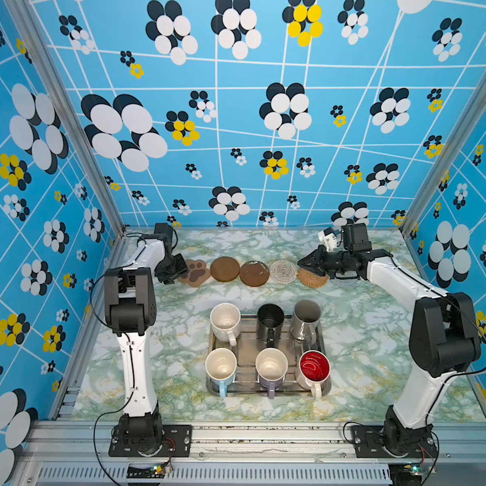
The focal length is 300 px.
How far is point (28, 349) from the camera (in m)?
0.750
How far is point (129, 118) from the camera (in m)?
0.917
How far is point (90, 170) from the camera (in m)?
1.016
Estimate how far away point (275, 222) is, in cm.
127.1
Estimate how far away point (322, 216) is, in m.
1.230
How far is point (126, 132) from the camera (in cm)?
95.3
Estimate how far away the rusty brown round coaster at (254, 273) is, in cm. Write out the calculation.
Opposite edges: (239, 273), (269, 273)
True size ~ 11.0 cm
Apparent size = 269 - 239 = 30 px
Depth = focal length * true size / apparent size = 300 * 11.0 / 30 = 110.0 cm
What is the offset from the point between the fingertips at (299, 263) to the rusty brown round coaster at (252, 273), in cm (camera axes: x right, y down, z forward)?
-14.0, 4.0, 15.7
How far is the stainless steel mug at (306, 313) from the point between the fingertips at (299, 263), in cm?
15.3
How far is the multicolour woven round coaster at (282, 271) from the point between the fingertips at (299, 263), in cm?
16.3
